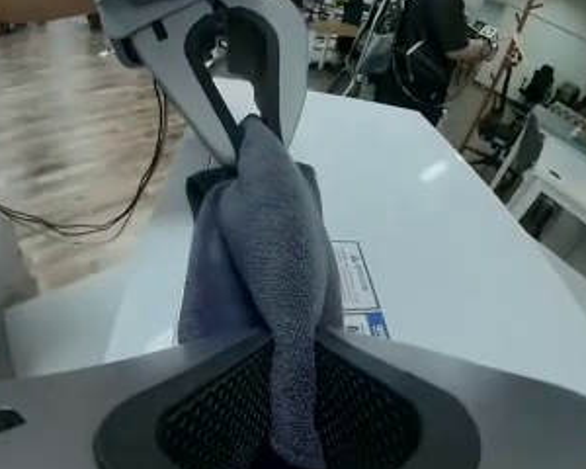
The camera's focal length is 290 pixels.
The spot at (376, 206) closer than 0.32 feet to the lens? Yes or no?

No.

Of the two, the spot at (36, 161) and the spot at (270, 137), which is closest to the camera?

Between the spot at (36, 161) and the spot at (270, 137), the one that comes first in depth is the spot at (270, 137).

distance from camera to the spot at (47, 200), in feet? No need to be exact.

The range from the camera to the spot at (47, 200) is 4 feet.

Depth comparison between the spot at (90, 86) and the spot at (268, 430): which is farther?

Looking at the spot at (90, 86) and the spot at (268, 430), the one further back is the spot at (90, 86).

